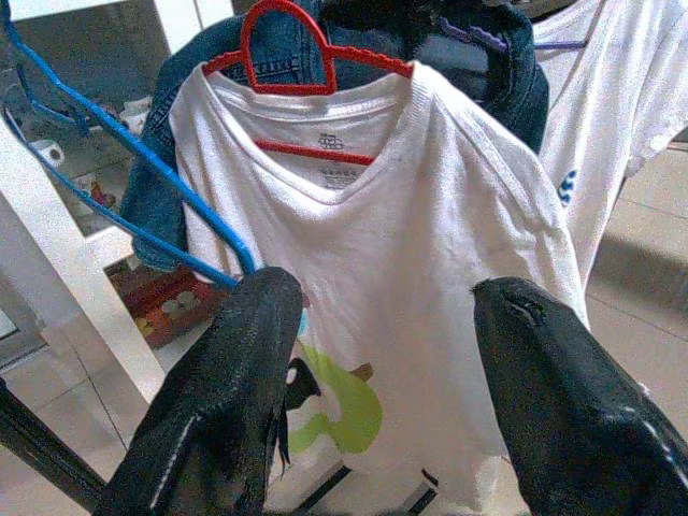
Q: How far from the camera would you say the white t-shirt located at x=430, y=281 is?
a: 0.329 meters
b: 0.546 meters
A: a
Q: What's the z-distance of point x=354, y=32 from the camera?
a: 0.323 meters
b: 0.646 meters
c: 0.161 meters
d: 0.081 meters
A: a
Q: Point x=213, y=72 is how far from the camera?
a: 0.168 meters
b: 0.344 meters
c: 0.082 meters
d: 0.706 meters
A: b
Q: Tell me the distance from the camera to point x=599, y=403.
a: 0.061 meters
b: 0.130 meters
A: a
Q: Is it point x=34, y=190 or point x=214, y=73 that's farther from the camera?
a: point x=34, y=190
b: point x=214, y=73
A: a
Q: Next, the distance between point x=177, y=119 and the white t-shirt located at x=430, y=281.
a: 0.266 meters
b: 0.165 meters
A: a
Q: I'm checking: point x=461, y=225 further than 0.6 meters from the camera?
a: No
b: Yes
A: a
